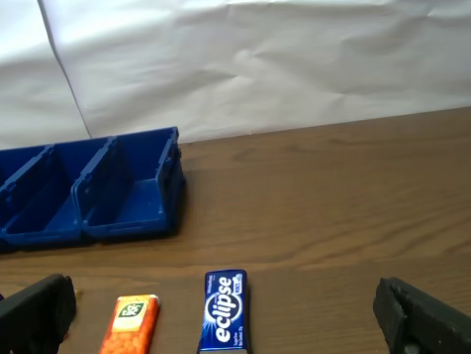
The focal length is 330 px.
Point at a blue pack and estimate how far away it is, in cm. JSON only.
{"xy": [224, 309], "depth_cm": 25.7}
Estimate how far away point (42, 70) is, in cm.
54.9
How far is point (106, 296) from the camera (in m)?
0.323
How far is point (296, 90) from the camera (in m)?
0.568
